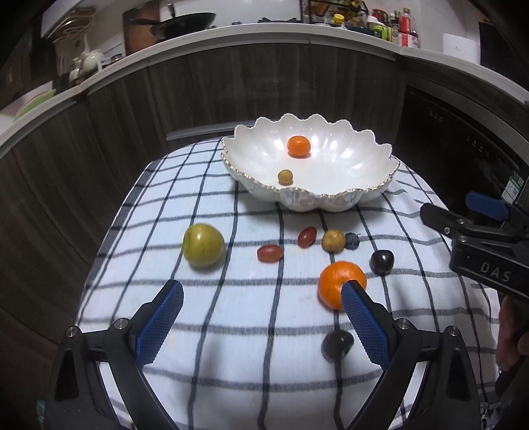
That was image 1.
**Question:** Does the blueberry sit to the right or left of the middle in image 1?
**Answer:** Right.

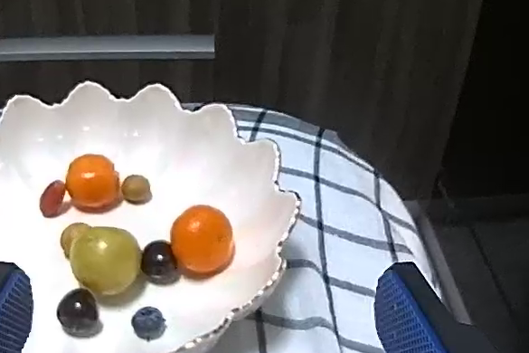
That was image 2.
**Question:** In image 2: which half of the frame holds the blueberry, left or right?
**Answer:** Left.

